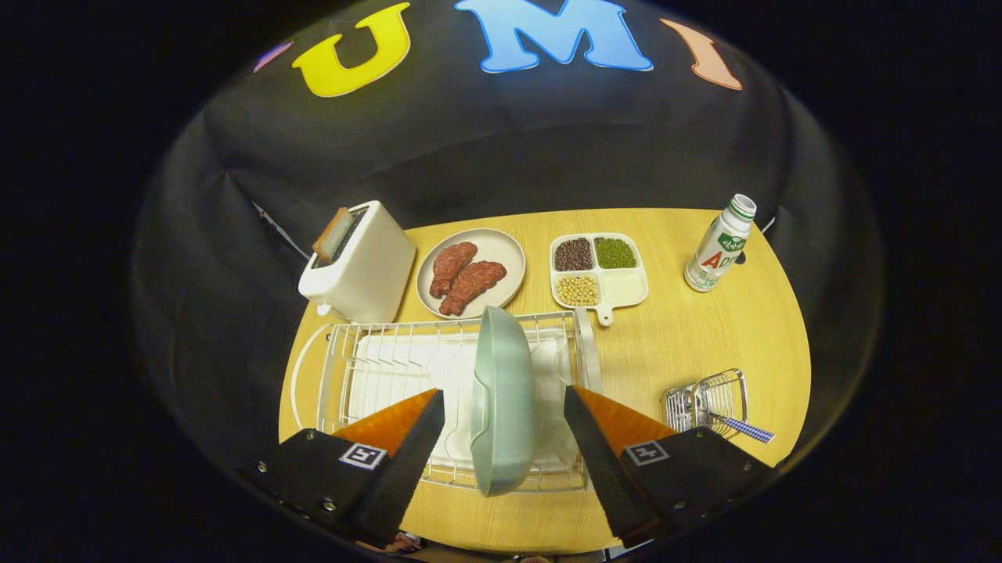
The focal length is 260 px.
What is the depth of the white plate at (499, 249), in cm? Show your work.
True size ≈ 20.8 cm
Opposite edges: (418, 295), (523, 253)
Size in the image = sqrt((523 - 418)^2 + (295 - 253)^2) = 113 px
Depth = focal length * true size / size in the image = 260 * 20.8 / 113 = 47.9 cm
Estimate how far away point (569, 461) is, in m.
0.245
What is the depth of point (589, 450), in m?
0.091
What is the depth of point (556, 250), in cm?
44.5
